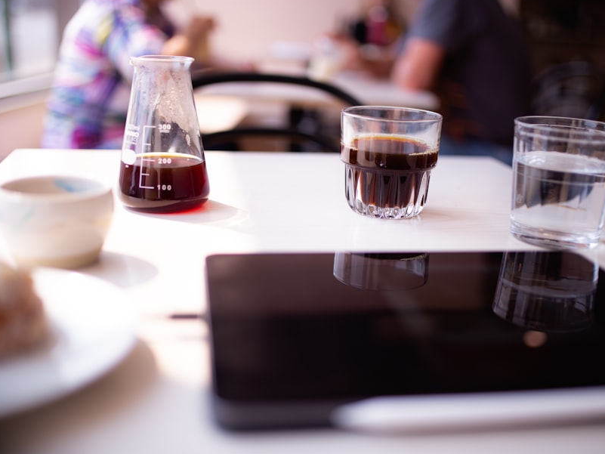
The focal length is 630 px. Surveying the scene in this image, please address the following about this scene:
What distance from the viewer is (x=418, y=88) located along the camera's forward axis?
8.08ft

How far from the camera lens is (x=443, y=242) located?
2.35 feet

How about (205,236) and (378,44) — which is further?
(378,44)

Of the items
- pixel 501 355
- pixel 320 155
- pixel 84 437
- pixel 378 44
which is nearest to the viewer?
pixel 84 437

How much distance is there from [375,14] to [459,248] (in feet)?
14.0

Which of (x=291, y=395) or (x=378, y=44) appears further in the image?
(x=378, y=44)

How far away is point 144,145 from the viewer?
0.76 metres

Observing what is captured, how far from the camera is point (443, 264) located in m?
0.62

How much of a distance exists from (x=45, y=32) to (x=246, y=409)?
4.08 m

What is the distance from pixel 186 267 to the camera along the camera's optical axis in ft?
2.00

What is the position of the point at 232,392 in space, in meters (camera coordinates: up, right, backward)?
(-0.10, -0.04, -0.37)

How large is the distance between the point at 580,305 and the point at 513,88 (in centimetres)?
200

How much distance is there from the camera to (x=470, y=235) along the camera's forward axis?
75cm

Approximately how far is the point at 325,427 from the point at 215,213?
1.49 feet

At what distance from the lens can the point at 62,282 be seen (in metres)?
0.49

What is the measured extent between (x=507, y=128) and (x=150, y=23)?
1.37 metres

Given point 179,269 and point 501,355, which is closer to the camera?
point 501,355

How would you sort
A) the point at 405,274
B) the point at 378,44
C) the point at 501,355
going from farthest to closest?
the point at 378,44 > the point at 405,274 > the point at 501,355

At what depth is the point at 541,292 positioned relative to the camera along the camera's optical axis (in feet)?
1.84

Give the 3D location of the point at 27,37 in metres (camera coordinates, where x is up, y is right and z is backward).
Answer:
(1.08, -1.56, -3.68)

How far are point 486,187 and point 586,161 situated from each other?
29cm

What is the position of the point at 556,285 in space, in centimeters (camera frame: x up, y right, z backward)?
(-5, 24, -58)

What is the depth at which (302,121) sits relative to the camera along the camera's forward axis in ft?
11.1
